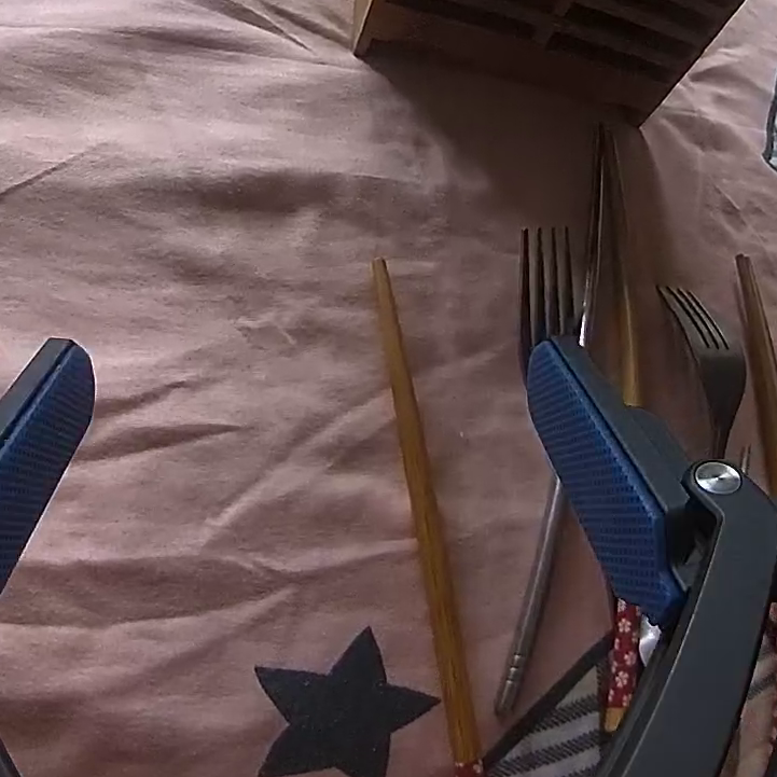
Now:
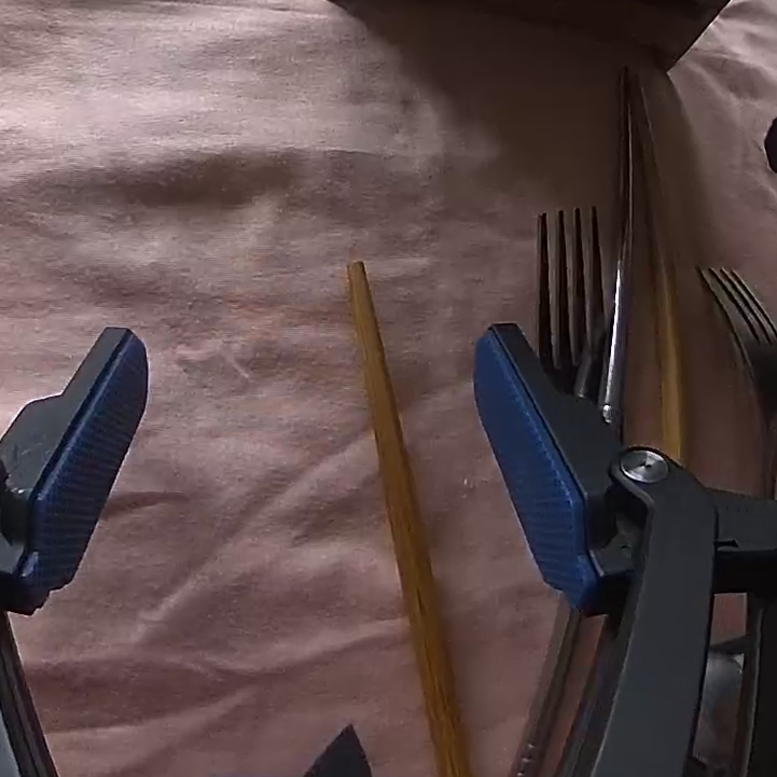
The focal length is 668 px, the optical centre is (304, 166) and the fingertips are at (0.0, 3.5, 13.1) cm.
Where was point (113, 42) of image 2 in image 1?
[187, 81]
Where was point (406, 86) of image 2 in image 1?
[419, 130]
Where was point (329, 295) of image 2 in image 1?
[358, 284]
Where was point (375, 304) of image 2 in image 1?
[394, 294]
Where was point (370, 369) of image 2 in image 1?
[389, 343]
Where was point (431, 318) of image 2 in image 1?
[437, 307]
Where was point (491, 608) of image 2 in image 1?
[483, 537]
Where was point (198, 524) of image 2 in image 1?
[255, 451]
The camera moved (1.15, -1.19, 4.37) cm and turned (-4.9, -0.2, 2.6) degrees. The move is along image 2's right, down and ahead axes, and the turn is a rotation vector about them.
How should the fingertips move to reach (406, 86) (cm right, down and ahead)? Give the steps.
Match in image 1: (419, 130)
Lens distortion: small
With the camera's turn undone = (419, 130) rotated by (4.9, 0.2, -2.6) degrees = (419, 67)
Parallax in y = 67 - 86 = -19 px
Pixels from centre = 67 - 166 = -99 px
Depth = (focal length × move down - pixels from centre × move ahead) / parallax = (668 × (-1.19) - (-99) × 4.37) / (-19) = (-794.92 - (-432.63)) / (-19) = -362.29 / (-19) = 19.1 cm
Right of the camera = (x - centre x) × depth / focal length = (406 - 304) × 19.1 / 668 = 2.9 cm
Down from the camera = (y - centre y) × depth / focal length = (86 - 166) × 19.1 / 668 = -2.3 cm
From the fingertips = (right, down, depth) - fingertips = (2.9, -2.3, 19.1) - (0.0, 3.5, 13.1) = (2.9, -5.8, 6.0) cm
Would closing now pinch that exact spot? no
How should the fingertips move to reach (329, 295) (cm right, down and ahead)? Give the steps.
Match in image 1: (358, 284)
Lens distortion: small
With the camera's turn undone = (358, 284) rotated by (4.9, 0.2, -2.6) degrees = (364, 223)
Parallax in y = 223 - 295 = -72 px
Pixels from centre = 223 - 166 = 57 px
Depth = (focal length × move down - pixels from centre × move ahead) / parallax = (668 × (-1.19) - 57 × 4.37) / (-72) = (-794.92 - 249.09) / (-72) = -1044.01 / (-72) = 14.5 cm
Right of the camera = (x - centre x) × depth / focal length = (329 - 304) × 14.5 / 668 = 0.5 cm
Down from the camera = (y - centre y) × depth / focal length = (295 - 166) × 14.5 / 668 = 2.8 cm
From the fingertips = (right, down, depth) - fingertips = (0.5, 2.8, 14.5) - (0.0, 3.5, 13.1) = (0.5, -0.7, 1.4) cm
Would closing now pinch that exact spot? maybe
